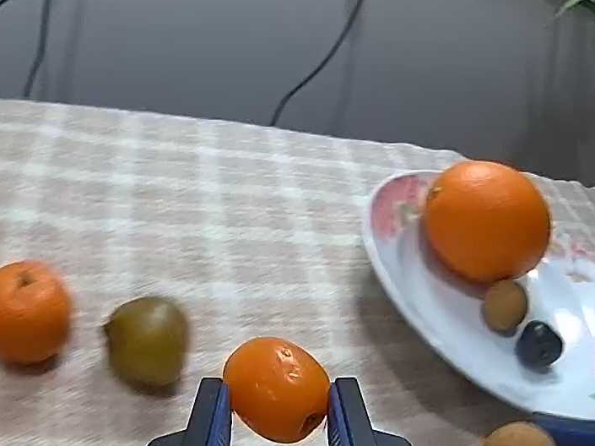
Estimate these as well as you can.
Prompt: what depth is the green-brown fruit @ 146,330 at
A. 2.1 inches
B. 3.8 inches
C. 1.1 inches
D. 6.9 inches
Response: D

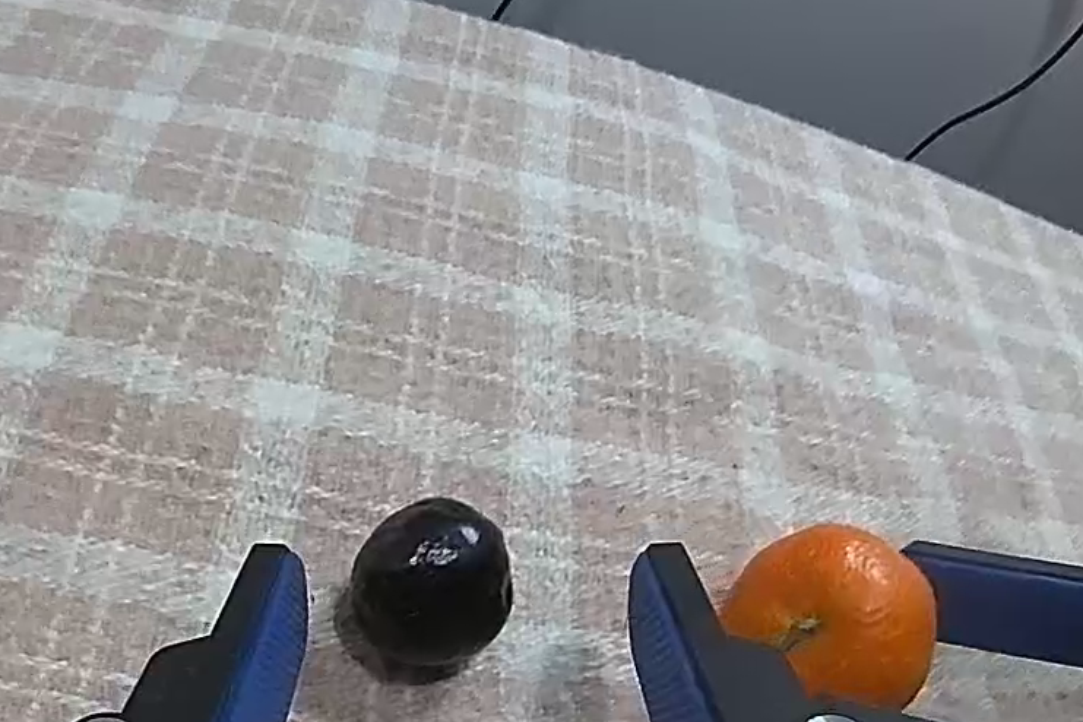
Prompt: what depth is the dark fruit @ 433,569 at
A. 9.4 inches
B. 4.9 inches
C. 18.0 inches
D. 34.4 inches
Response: B

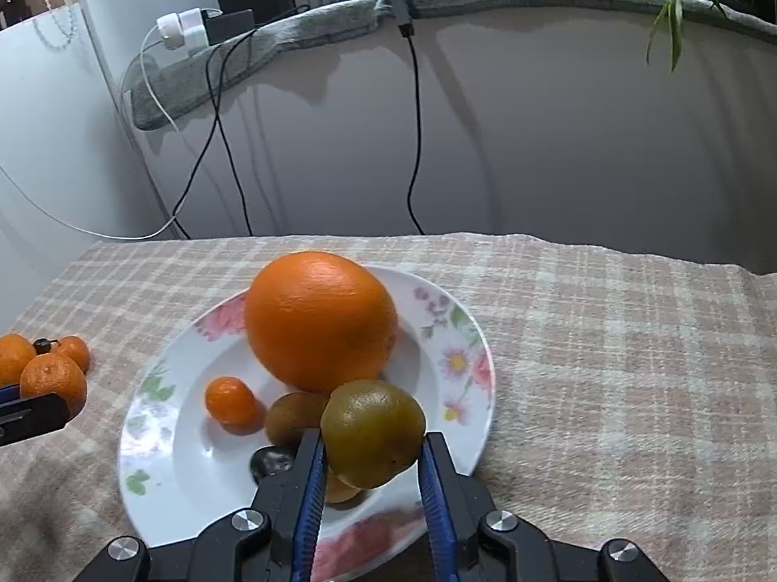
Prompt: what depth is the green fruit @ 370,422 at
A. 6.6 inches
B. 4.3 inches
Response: B

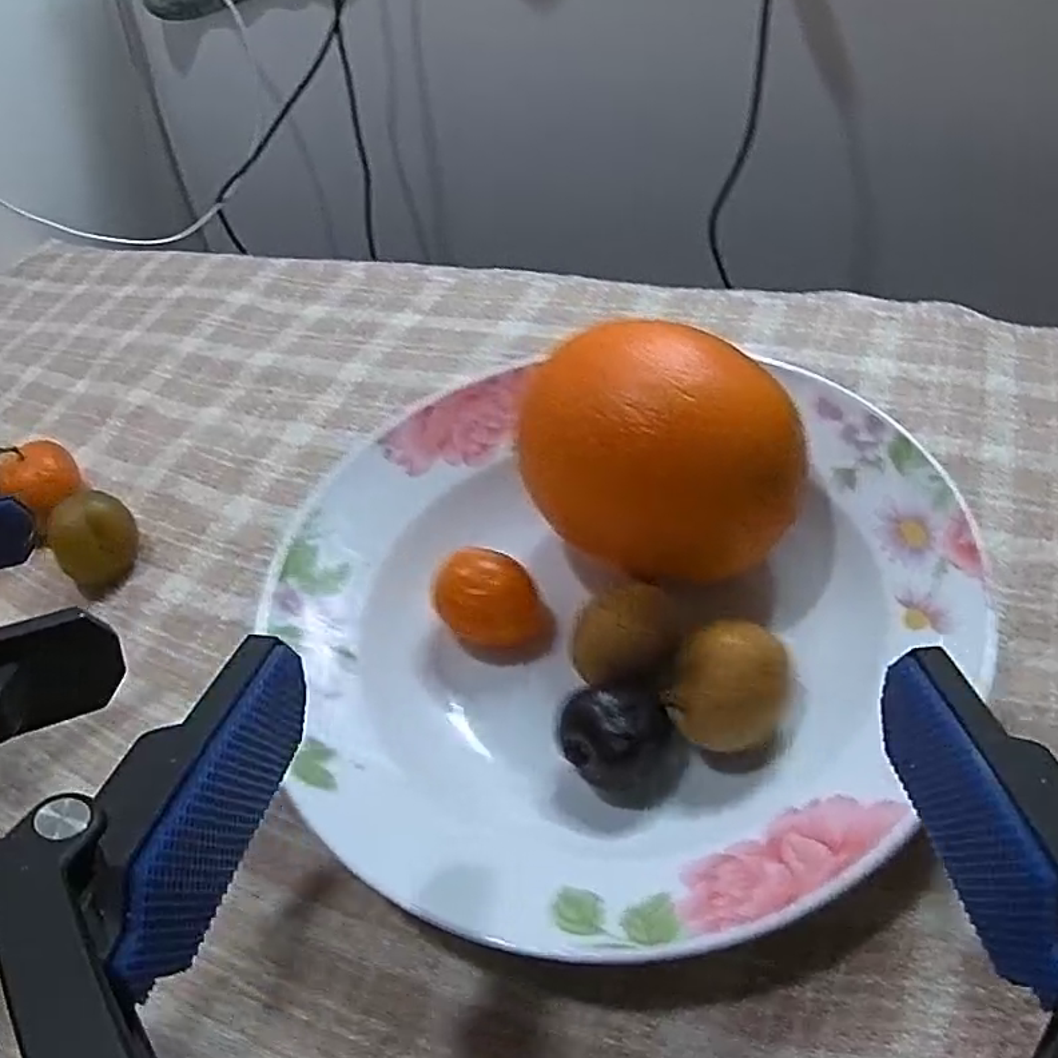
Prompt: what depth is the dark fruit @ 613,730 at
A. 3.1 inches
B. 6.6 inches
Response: B

